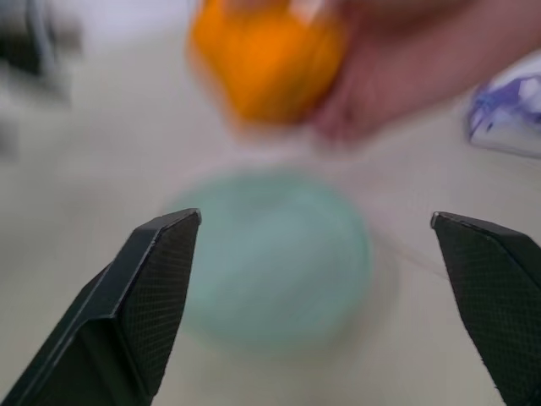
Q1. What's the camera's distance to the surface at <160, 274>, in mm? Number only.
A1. 72

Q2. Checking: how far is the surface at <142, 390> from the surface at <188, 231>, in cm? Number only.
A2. 4.1

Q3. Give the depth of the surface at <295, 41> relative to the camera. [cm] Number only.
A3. 14.0

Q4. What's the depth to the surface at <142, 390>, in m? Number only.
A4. 0.066

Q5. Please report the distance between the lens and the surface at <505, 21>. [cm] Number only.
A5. 12.1

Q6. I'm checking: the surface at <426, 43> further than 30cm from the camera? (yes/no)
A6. No

